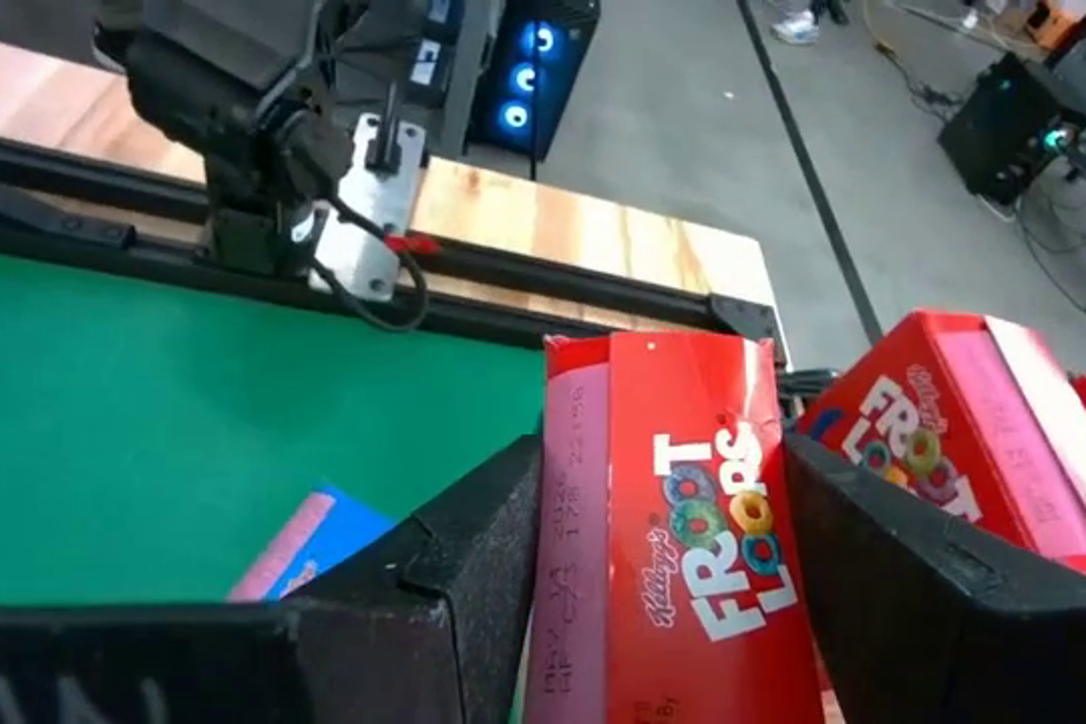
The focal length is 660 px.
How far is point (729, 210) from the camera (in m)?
2.086
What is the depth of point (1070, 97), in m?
2.495
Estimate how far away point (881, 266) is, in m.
2.205
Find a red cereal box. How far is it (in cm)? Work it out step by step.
Position in the image: (676, 544)
Edge pixels: (541, 527), (791, 527)
Size in pixels = 791 - 541 = 250 px
Physical size: about 3.5 cm
Depth = focal length * physical size / size in pixels = 660 * 3.5 / 250 = 9.2 cm
